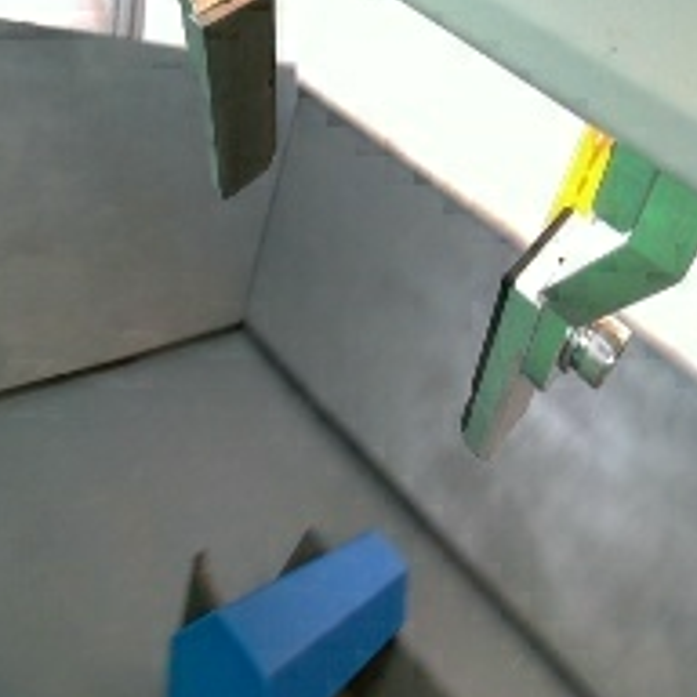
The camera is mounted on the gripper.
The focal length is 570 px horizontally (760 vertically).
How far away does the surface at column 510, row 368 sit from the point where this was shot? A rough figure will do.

approximately 0.11 m

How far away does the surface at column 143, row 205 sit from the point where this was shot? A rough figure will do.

approximately 0.49 m

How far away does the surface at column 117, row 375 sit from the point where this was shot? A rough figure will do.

approximately 0.46 m

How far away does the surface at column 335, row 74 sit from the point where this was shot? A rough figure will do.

approximately 0.71 m

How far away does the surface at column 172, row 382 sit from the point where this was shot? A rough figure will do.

approximately 0.47 m

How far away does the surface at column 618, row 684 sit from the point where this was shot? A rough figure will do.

approximately 0.39 m

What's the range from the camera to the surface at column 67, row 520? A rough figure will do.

approximately 0.35 m

